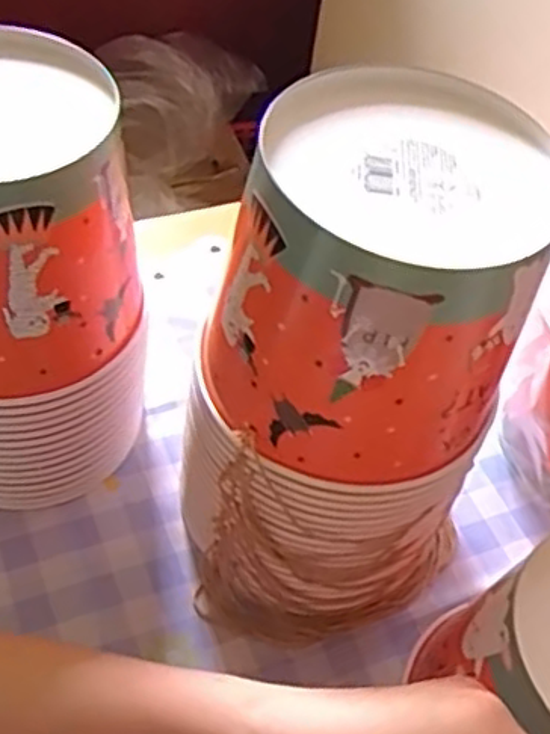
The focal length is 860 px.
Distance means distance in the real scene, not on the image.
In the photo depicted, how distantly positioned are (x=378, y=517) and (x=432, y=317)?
0.14 meters

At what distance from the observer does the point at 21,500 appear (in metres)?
0.53

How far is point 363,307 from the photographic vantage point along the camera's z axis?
1.108ft

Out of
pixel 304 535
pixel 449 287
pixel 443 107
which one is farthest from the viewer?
pixel 304 535

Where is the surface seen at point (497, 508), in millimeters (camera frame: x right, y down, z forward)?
(150, 95, 585)

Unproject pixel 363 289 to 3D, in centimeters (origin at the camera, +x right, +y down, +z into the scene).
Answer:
(3.4, -3.0, 33.2)

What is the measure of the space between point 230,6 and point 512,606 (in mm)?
949

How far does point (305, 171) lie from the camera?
0.36m

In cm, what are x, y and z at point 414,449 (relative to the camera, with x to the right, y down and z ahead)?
(6.5, 3.8, 40.2)

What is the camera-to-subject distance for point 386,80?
1.304 ft

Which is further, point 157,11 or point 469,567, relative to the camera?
point 157,11

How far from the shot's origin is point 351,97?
0.39 m

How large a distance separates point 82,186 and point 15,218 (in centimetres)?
3.4

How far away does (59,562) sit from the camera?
0.52 m

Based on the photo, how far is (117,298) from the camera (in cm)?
45.7

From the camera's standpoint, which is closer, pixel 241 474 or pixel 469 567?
pixel 241 474

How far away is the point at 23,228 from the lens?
15.15 inches

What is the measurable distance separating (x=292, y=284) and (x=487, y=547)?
30.2cm

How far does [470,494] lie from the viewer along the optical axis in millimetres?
587

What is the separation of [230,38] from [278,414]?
3.074 ft

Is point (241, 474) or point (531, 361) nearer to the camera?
point (241, 474)

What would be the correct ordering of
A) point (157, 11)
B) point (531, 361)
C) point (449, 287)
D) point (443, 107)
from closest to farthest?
point (449, 287) → point (443, 107) → point (531, 361) → point (157, 11)

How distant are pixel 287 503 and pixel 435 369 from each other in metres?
0.12
